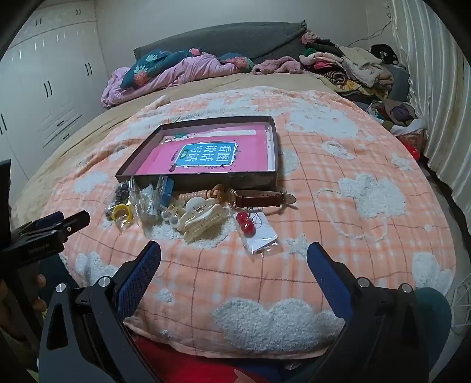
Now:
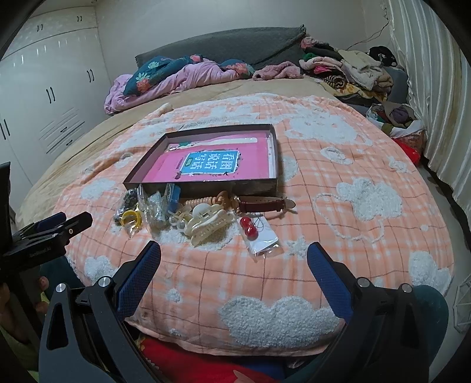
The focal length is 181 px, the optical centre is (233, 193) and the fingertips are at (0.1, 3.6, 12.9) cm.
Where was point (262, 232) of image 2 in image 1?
[260, 229]
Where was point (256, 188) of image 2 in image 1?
[254, 182]
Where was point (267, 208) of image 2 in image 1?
[265, 203]
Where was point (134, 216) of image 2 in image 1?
[126, 210]
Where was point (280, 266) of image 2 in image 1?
[279, 266]
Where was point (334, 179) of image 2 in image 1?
[336, 174]
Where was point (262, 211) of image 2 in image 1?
[260, 206]
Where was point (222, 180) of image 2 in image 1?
[218, 173]
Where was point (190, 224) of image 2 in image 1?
[183, 219]
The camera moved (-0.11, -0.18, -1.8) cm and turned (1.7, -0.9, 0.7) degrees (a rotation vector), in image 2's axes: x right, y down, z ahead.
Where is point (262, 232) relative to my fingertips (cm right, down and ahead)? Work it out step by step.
Same point in image 1: (260, 229)
Lens distortion: small
Corrected for the turn = (260, 229) rotated by (-1.7, 0.9, -0.7) degrees = (264, 234)
Parallax in x = 264 - 262 = 2 px, too small to triangulate
Estimated depth: about 24.3 cm
Right of the camera = (x - centre x) * depth / focal length = (262 - 233) * 24.3 / 181 = 3.9 cm
Down from the camera = (y - centre y) * depth / focal length = (232 - 193) * 24.3 / 181 = 5.2 cm
From the fingertips = (right, down, depth) - fingertips = (3.9, 5.2, 24.3) - (0.1, 3.6, 12.9) = (3.8, 1.6, 11.4) cm
Is that point where the fingertips would close? no
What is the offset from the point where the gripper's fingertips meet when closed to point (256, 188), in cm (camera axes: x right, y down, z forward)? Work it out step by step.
Same point in image 1: (254, 182)
Lens distortion: small
Corrected for the turn = (254, 182) rotated by (-1.7, 0.9, -0.7) degrees = (257, 187)
Parallax in x = 257 - 256 = 1 px, too small to triangulate
Estimated depth: about 28.9 cm
Right of the camera = (x - centre x) * depth / focal length = (256 - 233) * 28.9 / 181 = 3.7 cm
Down from the camera = (y - centre y) * depth / focal length = (188 - 193) * 28.9 / 181 = -0.8 cm
From the fingertips = (right, down, depth) - fingertips = (3.7, -0.8, 28.9) - (0.1, 3.6, 12.9) = (3.6, -4.4, 16.0) cm
Is that point where the fingertips would close? no
